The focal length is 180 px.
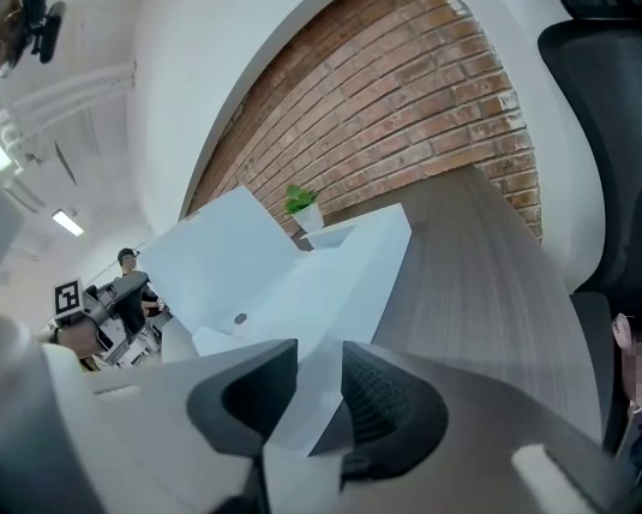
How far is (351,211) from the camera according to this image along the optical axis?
2.127 feet

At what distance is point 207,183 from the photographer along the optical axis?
3.979ft

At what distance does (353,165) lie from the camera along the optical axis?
2.034 feet

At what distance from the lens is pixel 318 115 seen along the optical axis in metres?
0.565

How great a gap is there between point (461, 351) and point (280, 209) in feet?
3.201

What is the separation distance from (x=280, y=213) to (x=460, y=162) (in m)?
0.853

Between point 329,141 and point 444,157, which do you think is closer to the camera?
point 444,157

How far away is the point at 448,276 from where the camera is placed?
0.171 metres

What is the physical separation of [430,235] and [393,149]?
0.422 m

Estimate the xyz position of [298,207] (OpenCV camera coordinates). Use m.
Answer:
(-0.081, -0.177, 0.626)

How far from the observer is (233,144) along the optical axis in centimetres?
85.3

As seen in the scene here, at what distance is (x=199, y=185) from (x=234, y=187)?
531 mm

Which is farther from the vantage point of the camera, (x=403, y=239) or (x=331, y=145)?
(x=331, y=145)

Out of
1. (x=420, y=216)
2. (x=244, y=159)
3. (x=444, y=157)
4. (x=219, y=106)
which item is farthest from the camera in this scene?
(x=244, y=159)

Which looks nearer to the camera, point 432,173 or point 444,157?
point 444,157

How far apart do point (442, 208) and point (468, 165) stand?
0.298 metres

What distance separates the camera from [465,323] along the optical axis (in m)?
0.121

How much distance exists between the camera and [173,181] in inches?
48.80

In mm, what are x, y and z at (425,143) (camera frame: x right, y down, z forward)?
(321, -347, 454)

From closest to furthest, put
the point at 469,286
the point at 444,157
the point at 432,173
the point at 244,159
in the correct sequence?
1. the point at 469,286
2. the point at 444,157
3. the point at 432,173
4. the point at 244,159

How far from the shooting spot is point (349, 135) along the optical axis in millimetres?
558

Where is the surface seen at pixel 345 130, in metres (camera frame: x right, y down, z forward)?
(0.085, -0.446, 0.556)

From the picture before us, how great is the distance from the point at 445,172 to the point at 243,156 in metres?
0.959
